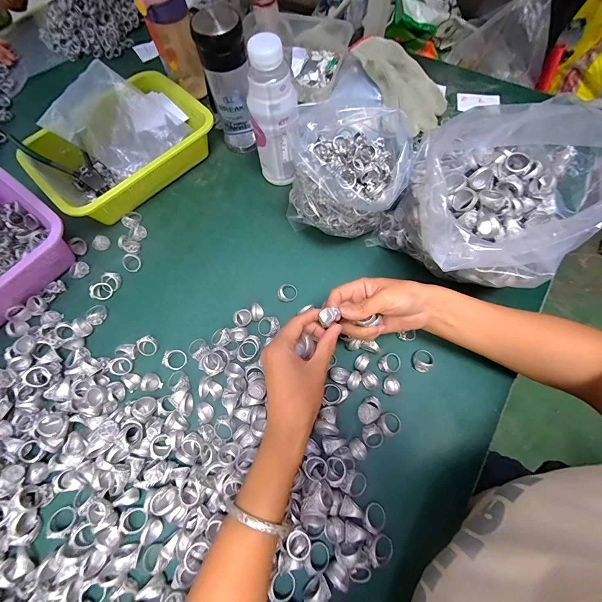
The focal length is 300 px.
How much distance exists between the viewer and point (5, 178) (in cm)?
42.6

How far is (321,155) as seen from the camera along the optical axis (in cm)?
36.0

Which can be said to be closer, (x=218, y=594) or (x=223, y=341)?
(x=218, y=594)

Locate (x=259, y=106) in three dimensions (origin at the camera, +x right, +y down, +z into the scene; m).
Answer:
(-0.053, -0.250, 0.385)

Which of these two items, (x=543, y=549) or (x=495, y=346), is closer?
(x=543, y=549)

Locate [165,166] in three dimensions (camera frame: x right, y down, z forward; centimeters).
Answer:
(-22.2, -21.9, 48.8)

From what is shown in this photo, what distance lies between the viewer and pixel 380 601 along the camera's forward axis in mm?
308

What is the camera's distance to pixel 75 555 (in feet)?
1.049

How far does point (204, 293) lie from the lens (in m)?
0.444

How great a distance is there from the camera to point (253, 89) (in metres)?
0.373

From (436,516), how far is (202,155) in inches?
24.36

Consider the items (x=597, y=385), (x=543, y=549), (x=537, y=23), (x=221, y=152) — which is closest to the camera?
(x=543, y=549)

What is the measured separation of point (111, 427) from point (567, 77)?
1697mm

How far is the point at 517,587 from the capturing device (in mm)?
191

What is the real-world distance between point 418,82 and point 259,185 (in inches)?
13.13

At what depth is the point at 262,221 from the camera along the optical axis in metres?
0.489

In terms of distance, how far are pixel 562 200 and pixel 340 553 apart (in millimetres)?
460

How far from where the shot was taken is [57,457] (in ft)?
1.145

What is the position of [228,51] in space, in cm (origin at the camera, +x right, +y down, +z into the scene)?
(-9.8, -34.0, 40.8)

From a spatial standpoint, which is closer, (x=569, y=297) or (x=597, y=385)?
(x=597, y=385)

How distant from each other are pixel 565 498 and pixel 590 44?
1.562 meters

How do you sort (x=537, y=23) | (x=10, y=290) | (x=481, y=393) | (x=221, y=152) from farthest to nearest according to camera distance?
(x=537, y=23) > (x=221, y=152) > (x=10, y=290) > (x=481, y=393)

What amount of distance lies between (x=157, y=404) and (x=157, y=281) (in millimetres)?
183
